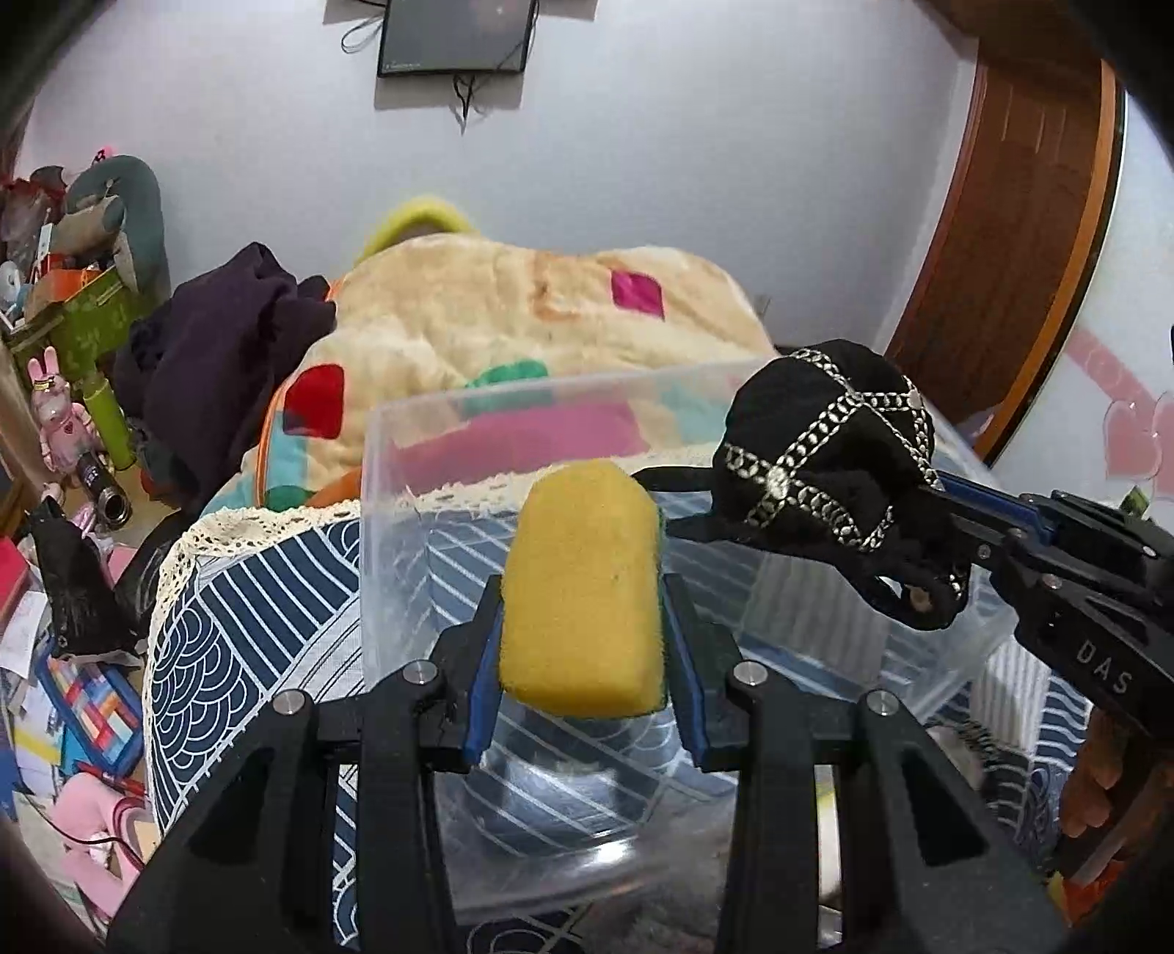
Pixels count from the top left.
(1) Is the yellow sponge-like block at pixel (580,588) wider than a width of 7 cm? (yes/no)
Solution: no
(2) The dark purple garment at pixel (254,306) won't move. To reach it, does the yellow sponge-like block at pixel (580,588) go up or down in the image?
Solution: up
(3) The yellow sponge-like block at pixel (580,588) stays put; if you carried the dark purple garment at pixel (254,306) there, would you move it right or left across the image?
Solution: right
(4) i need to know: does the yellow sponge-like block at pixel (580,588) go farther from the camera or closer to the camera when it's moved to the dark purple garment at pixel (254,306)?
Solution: farther
